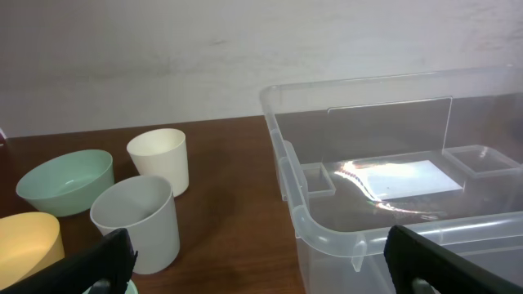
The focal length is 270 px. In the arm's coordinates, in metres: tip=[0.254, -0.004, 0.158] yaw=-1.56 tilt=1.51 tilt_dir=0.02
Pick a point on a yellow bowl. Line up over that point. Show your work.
Yellow bowl: at (31, 247)
Where the gripper would land: below the picture
Error right in the picture ≈ -0.280 m
Error up in the picture ≈ 0.140 m
Picture right, in the arm's axes = (cos(yaw), sin(yaw)) = (cos(-1.56), sin(-1.56)) = (0.011, -1.000)
Picture up, in the arm's axes = (-sin(yaw), cos(yaw)) = (1.000, 0.011)
Move = error right × picture right + error up × picture up = -0.280 × (0.011, -1.000) + 0.140 × (1.000, 0.011) = (0.137, 0.282) m
New position = tip + move = (0.254, -0.004) + (0.137, 0.282) = (0.391, 0.278) m
Distance to move = √(0.137² + 0.282²) = 0.314 m
Lined up before moving (within 0.02 m)? 0.314 ≥ 0.02, so no
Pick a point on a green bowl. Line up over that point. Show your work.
Green bowl: at (62, 182)
Where the gripper would land: below the picture
Error right in the picture ≈ -0.325 m
Error up in the picture ≈ 0.264 m
Picture right, in the arm's axes = (cos(yaw), sin(yaw)) = (cos(-1.56), sin(-1.56)) = (0.011, -1.000)
Picture up, in the arm's axes = (-sin(yaw), cos(yaw)) = (1.000, 0.011)
Move = error right × picture right + error up × picture up = -0.325 × (0.011, -1.000) + 0.264 × (1.000, 0.011) = (0.260, 0.328) m
New position = tip + move = (0.254, -0.004) + (0.260, 0.328) = (0.514, 0.324) m
Distance to move = √(0.260² + 0.328²) = 0.419 m
Lined up before moving (within 0.02 m)? 0.419 ≥ 0.02, so no
